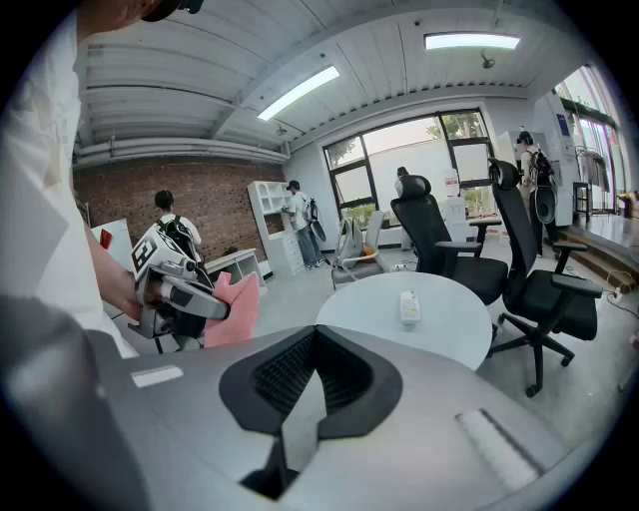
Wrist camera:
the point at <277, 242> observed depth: 2.75 m.
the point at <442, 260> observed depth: 0.92 m.
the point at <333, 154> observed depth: 3.21 m.
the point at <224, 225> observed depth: 2.36 m.
